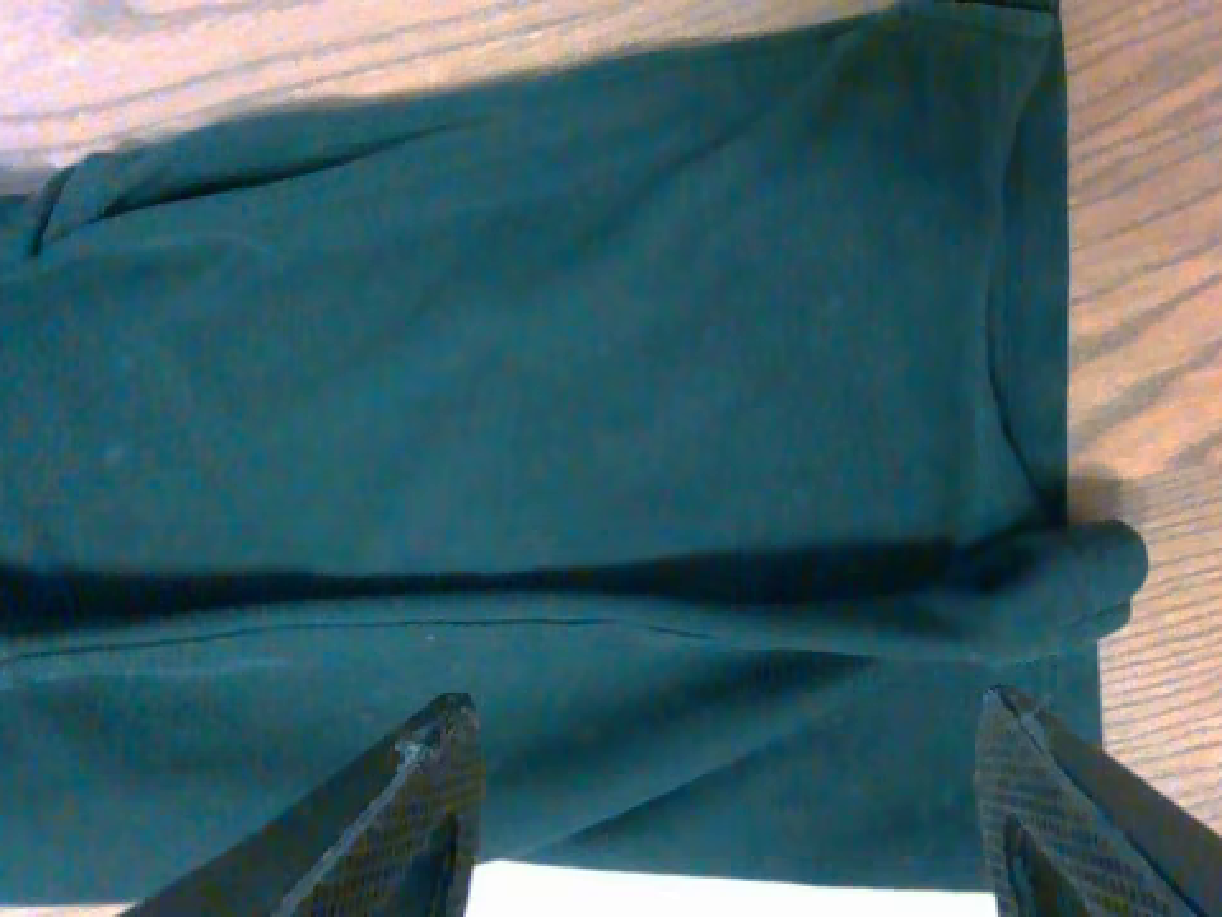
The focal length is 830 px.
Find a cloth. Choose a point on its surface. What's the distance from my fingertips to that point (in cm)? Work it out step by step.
Where the fingertips would meet: at (721, 758), depth ≈ 9.5 cm
Cloth: at (512, 393), depth ≈ 28.4 cm
Ahead = object depth − fingertip depth = 28.4 − 9.5 = 18.9 cm
Right of the fingertips ≈ -7.2 cm
Down from the fingertips ≈ -5.6 cm
Straight-line distance = √(ahead² + right² + down²) = √(18.9² + (-7.2)² + (-5.6)²) = 21.0 cm
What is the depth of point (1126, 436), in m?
0.257
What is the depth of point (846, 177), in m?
0.266
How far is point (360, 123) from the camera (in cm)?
29.0
